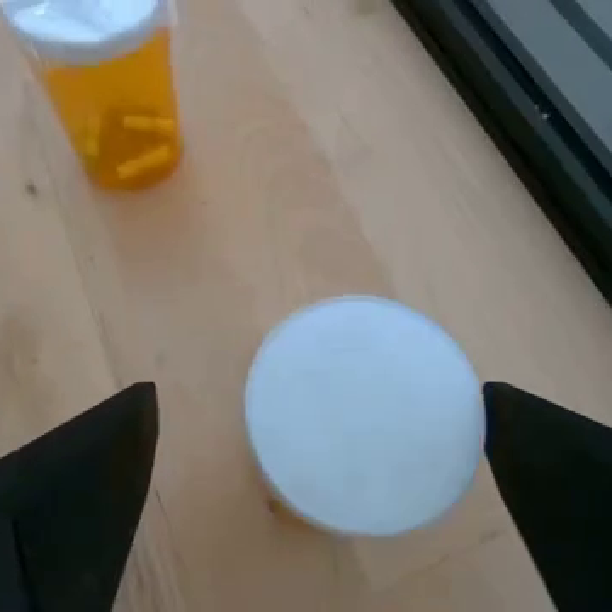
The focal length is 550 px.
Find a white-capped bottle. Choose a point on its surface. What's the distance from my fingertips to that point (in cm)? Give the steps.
Where the fingertips would meet: pixel (317, 402), depth ≈ 10.9 cm
White-capped bottle: pixel (362, 413), depth ≈ 10.0 cm
Forward = object depth − fingertip depth = 10.0 − 10.9 = -0.9 cm
Right of the fingertips ≈ 0.7 cm
Down from the fingertips ≈ 0.1 cm
Straight-line distance = √(forward² + right² + down²) = √((-0.9)² + 0.7² + 0.1²) = 1.1 cm
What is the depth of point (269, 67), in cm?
22.4
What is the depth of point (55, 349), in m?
0.173
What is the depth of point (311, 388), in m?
0.102
